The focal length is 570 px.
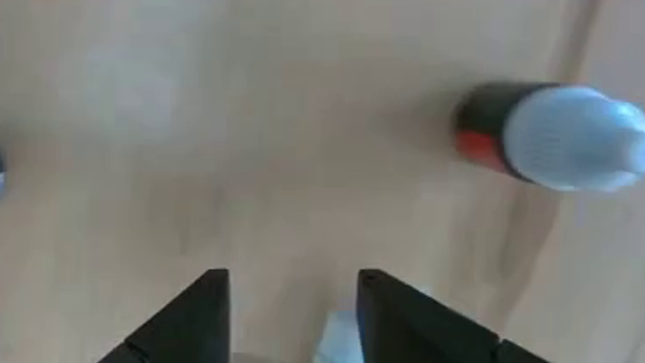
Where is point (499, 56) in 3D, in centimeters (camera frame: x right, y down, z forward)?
(3.9, -2.8, 13.2)

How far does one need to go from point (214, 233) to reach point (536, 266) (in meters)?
0.078

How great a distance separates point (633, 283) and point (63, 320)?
14.0 centimetres

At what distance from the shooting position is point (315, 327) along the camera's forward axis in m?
0.138

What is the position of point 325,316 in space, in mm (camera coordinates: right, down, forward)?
(0, 33, 138)

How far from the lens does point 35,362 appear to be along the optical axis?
0.129m

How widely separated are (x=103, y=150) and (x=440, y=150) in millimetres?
77

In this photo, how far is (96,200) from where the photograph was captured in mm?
124

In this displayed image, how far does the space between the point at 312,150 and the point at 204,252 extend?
0.035m

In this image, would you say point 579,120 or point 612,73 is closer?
point 579,120

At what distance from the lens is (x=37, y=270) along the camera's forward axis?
12.5cm

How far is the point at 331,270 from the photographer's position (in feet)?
0.446

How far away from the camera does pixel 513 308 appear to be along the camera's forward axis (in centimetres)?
14.5

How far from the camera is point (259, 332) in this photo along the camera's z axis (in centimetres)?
13.6

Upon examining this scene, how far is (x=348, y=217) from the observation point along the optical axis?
13.4cm

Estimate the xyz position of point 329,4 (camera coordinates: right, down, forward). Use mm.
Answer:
(1, -38, 124)

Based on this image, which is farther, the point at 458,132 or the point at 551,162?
the point at 458,132

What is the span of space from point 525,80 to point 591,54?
0.61 inches

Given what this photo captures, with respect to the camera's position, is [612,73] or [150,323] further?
[612,73]

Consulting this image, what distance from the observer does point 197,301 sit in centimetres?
8.7

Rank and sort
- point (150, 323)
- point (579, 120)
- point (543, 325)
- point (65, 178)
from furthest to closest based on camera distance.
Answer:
point (543, 325), point (65, 178), point (579, 120), point (150, 323)

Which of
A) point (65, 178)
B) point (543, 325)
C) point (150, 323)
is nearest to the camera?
point (150, 323)
